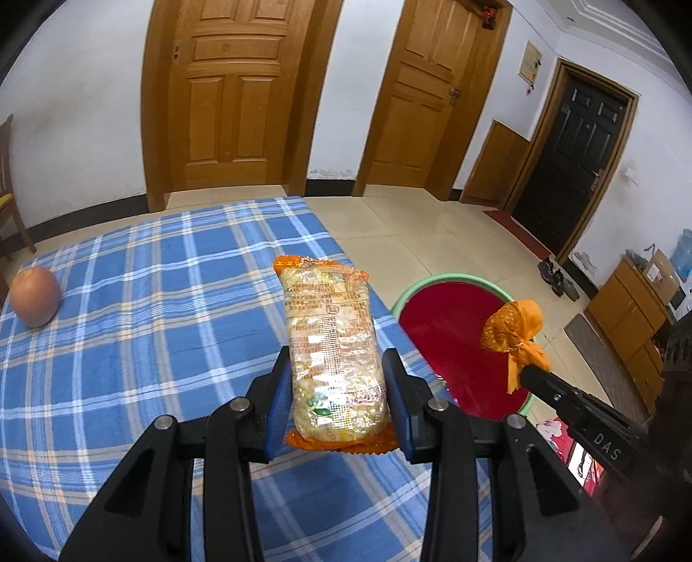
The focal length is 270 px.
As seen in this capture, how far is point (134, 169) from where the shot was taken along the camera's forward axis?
1.011 m

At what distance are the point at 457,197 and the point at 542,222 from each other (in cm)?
104.5

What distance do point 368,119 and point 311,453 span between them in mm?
1711

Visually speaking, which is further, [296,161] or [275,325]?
[296,161]

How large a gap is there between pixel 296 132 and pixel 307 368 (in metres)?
1.590

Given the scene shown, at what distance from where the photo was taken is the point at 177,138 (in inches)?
46.93

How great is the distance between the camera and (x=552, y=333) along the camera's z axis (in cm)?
119.9

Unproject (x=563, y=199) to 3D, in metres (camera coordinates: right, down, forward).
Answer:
(2.234, -0.883, 1.890)

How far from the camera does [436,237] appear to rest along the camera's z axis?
64.95 inches

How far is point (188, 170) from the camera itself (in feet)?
4.496

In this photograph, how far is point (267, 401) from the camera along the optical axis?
0.079 metres

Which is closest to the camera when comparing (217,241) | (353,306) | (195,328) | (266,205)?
(353,306)

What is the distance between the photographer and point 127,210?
1.134 metres

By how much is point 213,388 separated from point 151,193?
5.012ft

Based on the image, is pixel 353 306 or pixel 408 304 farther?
pixel 408 304

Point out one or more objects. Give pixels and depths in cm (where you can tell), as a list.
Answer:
- bin (440,328): 46.3 cm
- long clear snack packet (330,341)
- dark door (575,159)
- apple (34,296)
- blue checked tablecloth (143,328): 20.3 cm

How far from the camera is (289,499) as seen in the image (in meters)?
0.139

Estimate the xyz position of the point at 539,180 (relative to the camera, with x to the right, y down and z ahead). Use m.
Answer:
(2.099, -1.128, 2.095)
